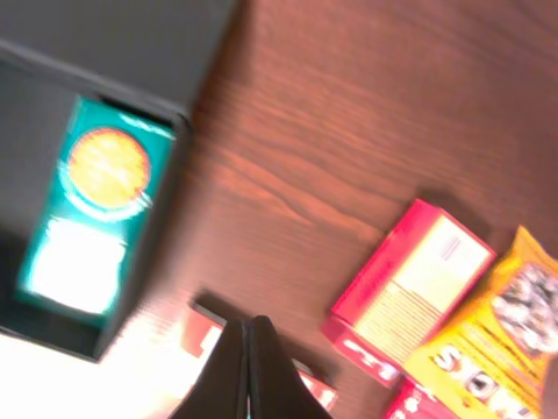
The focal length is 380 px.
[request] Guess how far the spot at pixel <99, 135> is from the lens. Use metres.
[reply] roughly 0.265 metres
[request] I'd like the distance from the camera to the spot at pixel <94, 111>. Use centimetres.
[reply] roughly 26.6 centimetres
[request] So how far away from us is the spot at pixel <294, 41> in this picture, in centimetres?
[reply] roughly 32.0 centimetres
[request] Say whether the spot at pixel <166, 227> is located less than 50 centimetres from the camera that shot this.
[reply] yes
